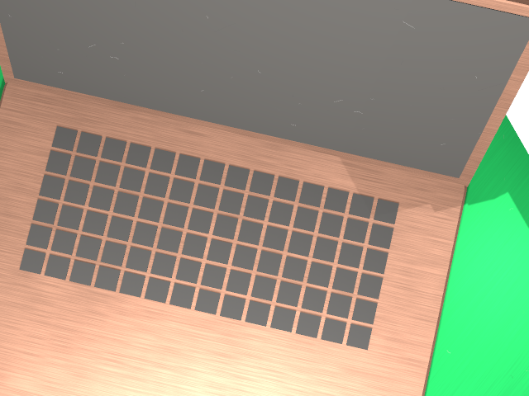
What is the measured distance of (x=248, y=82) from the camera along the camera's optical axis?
0.75 metres

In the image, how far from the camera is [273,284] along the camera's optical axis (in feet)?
2.63

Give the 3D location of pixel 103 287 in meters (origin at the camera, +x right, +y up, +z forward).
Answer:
(-0.118, -0.066, 0.803)

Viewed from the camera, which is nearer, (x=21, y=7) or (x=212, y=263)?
(x=21, y=7)

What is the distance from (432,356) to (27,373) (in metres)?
0.30

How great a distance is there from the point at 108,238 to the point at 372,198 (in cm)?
19.8

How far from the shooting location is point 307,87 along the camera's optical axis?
741mm

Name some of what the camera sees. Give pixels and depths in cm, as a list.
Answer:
- laptop (239, 189): 81.4 cm

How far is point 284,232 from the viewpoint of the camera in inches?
31.81

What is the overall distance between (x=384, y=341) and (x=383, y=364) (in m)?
0.02

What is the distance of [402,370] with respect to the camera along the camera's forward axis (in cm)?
79.5

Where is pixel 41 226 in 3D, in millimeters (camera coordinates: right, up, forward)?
(-165, -21, 809)

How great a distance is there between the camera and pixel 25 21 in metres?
0.74

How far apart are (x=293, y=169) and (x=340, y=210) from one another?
46 mm

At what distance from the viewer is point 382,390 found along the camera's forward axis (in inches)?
31.21

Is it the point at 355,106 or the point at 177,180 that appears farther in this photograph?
the point at 177,180

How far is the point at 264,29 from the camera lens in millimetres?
692

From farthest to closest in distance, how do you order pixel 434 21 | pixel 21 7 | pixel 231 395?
1. pixel 231 395
2. pixel 21 7
3. pixel 434 21
